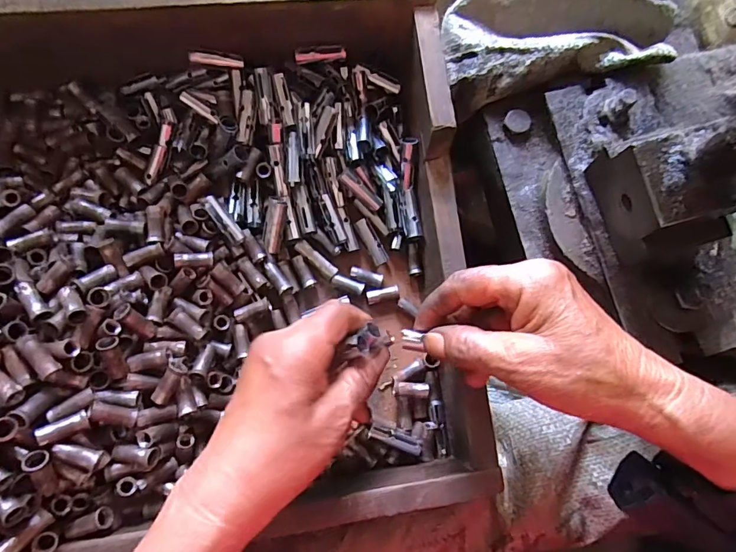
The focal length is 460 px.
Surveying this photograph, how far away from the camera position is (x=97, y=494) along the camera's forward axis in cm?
27.0

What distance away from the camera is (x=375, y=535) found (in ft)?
1.046

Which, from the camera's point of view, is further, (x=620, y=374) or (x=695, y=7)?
(x=695, y=7)

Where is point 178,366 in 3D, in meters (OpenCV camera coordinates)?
(-0.117, 0.056, 0.286)

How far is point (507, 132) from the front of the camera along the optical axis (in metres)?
0.347

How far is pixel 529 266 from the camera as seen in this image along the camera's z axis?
0.779 feet

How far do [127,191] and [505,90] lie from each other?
286mm

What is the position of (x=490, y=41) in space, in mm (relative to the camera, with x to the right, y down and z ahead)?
(90, -173, 341)

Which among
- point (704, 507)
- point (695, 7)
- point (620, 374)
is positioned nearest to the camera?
point (620, 374)

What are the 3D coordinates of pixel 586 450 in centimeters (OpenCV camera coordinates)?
(15.7, 12.5, 33.2)

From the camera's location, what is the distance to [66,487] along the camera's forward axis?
26.1cm

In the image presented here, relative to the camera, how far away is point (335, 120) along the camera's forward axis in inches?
13.06

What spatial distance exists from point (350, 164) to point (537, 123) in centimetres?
14.2

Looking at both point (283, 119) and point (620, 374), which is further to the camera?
point (283, 119)

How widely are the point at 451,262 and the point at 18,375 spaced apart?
259 millimetres

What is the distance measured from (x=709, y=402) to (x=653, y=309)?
10.5cm

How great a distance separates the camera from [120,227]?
0.302 metres

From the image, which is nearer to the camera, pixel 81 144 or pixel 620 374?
pixel 620 374

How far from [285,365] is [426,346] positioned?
0.278 feet

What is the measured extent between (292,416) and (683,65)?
0.391 metres

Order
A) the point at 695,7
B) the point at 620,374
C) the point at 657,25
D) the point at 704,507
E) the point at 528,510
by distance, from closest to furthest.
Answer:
the point at 620,374
the point at 704,507
the point at 528,510
the point at 657,25
the point at 695,7

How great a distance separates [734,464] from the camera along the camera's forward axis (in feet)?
0.698

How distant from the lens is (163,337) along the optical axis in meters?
0.296
